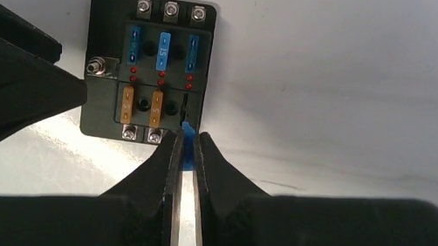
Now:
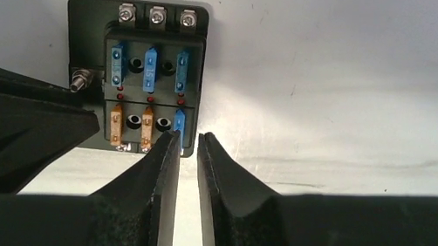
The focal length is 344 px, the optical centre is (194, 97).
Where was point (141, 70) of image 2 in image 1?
[155, 52]
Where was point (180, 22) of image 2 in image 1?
[191, 16]
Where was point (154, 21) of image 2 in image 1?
[168, 13]
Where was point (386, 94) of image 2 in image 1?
[364, 102]
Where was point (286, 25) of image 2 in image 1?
[281, 31]
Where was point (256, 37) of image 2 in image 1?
[254, 38]
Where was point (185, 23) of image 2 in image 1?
[195, 16]
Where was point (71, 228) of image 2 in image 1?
on the gripper
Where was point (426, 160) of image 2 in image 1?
[401, 171]
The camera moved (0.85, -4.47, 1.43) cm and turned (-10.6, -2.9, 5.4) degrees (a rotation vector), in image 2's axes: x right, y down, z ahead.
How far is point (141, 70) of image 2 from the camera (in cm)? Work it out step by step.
In image 1: (155, 52)
Lens distortion: small
With the camera's turn undone = (155, 52) rotated by (10.6, 2.9, -5.4) degrees = (164, -11)
Parallax in y = -11 - 70 = -81 px
Pixels from centre = -11 - 97 = -108 px
Depth = (focal length × move down - pixels from centre × move ahead) / parallax = (344 × (-4.47) - (-108) × 1.43) / (-81) = (-1537.68 - (-154.44)) / (-81) = -1383.24 / (-81) = 17.1 cm
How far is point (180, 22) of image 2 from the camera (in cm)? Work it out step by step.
In image 1: (191, 16)
Lens distortion: small
With the camera's turn undone = (191, 16) rotated by (10.6, 2.9, -5.4) degrees = (198, -55)
Parallax in y = -55 - 22 = -77 px
Pixels from centre = -55 - 97 = -152 px
Depth = (focal length × move down - pixels from centre × move ahead) / parallax = (344 × (-4.47) - (-152) × 1.43) / (-77) = (-1537.68 - (-217.36)) / (-77) = -1320.32 / (-77) = 17.1 cm
